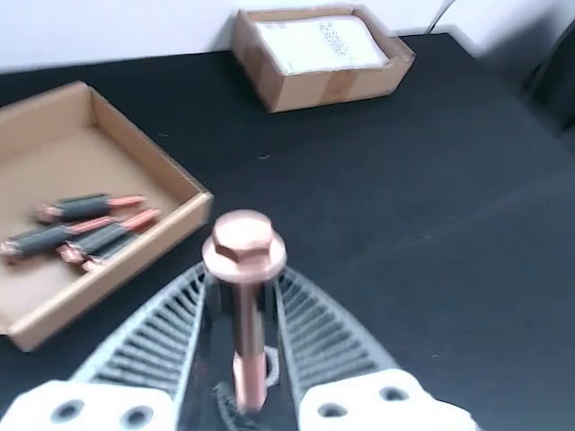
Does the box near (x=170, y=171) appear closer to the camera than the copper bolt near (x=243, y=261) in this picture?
Nope
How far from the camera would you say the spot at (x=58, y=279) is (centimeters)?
Approximately 32.4 centimeters.
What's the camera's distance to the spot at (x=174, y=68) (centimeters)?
The depth is 53.3 centimeters.
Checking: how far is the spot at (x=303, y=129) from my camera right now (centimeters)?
Depth: 50.8 centimeters.
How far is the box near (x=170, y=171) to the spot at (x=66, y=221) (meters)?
~0.098 meters
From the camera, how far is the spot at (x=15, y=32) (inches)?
17.4 inches from the camera.
